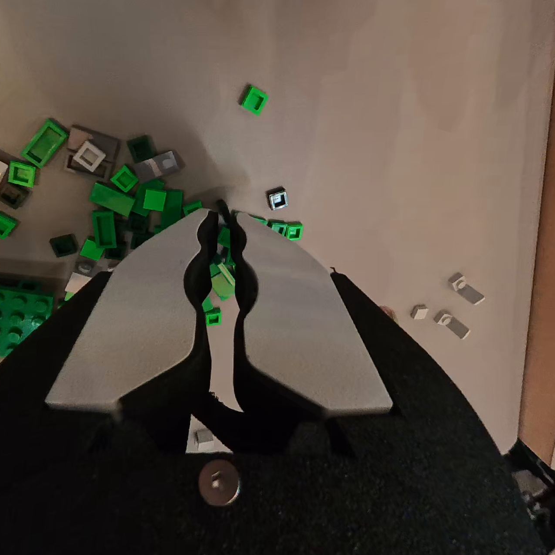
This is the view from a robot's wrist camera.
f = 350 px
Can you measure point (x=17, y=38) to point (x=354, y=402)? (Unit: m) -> About 0.134 meters.
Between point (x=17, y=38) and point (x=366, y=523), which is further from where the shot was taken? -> It's point (x=17, y=38).
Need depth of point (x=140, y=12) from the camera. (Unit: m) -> It's roughly 0.097 meters from the lens.
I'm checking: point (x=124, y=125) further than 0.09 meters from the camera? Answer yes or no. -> Yes
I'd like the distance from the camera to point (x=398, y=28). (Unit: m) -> It's about 0.132 meters away.
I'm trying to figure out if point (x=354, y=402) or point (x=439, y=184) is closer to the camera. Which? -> Point (x=354, y=402) is nearer the lens.
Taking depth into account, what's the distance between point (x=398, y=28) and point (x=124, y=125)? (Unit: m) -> approx 0.109 meters
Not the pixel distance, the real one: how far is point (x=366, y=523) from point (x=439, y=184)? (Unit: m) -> Estimated: 0.168 meters.
